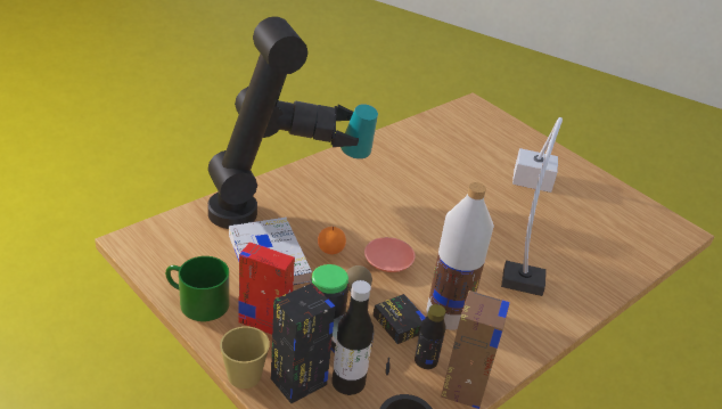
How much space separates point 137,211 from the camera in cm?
287.5

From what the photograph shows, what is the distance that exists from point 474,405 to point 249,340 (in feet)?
1.34

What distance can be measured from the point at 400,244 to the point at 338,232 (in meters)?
0.14

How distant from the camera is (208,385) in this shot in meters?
2.28

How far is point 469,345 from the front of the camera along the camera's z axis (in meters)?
1.29

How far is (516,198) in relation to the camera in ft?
6.17

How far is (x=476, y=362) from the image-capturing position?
1305 millimetres

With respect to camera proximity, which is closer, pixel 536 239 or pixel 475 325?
pixel 475 325

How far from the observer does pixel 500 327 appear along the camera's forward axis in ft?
4.09

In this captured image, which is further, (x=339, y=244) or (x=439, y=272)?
(x=339, y=244)

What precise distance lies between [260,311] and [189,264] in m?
0.17

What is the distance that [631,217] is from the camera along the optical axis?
186.8 centimetres

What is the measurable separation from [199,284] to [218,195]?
235 millimetres

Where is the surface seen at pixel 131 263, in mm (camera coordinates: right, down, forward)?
(-455, 118, 1578)

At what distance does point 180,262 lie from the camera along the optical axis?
1.59 meters

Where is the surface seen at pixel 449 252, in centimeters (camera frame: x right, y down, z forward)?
(15.9, 8.7, 141.2)

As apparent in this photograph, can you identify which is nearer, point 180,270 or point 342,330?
point 342,330
